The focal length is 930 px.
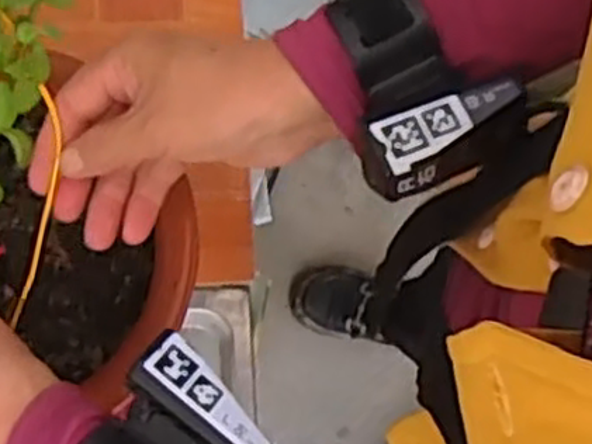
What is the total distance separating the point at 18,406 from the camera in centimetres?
35.5

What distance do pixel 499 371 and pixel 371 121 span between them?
6.28 inches

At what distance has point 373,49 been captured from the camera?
1.256ft

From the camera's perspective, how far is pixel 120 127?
41.1 cm

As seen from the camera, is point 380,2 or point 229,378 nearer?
point 380,2

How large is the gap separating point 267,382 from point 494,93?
975 mm

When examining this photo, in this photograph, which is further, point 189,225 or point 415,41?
point 189,225

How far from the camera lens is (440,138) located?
0.372 m

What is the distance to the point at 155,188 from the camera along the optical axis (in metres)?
0.448

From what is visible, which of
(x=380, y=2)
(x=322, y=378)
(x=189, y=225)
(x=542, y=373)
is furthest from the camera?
(x=322, y=378)

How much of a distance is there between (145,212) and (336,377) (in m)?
0.934

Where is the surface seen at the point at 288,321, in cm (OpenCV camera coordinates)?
(-1.1, 14.4, 134.9)

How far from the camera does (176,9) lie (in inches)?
25.68

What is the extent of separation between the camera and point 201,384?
39.1 cm

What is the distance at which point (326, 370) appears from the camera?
133.6cm

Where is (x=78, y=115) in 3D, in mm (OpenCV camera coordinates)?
(-101, -49, 429)

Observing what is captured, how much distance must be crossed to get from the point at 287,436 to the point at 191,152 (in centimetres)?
93.7

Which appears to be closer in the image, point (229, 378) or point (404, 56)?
point (404, 56)

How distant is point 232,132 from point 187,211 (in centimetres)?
10.4

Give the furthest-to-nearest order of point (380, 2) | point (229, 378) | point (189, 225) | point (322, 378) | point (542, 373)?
point (322, 378) → point (229, 378) → point (189, 225) → point (380, 2) → point (542, 373)

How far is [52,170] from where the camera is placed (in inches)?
17.19

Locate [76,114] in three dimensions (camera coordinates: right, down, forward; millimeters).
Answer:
(-102, -50, 429)

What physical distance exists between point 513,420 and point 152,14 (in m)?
0.483
